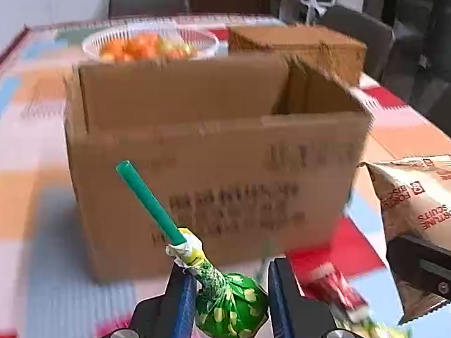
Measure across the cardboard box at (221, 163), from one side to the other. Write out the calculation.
True size ~ 19.9 cm
Edges: (211, 59), (232, 263)
Size in pixels = sqrt((232 - 211)**2 + (263 - 59)**2) = 205 px
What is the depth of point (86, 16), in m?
1.810
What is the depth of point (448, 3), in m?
1.425
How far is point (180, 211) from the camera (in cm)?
27.8
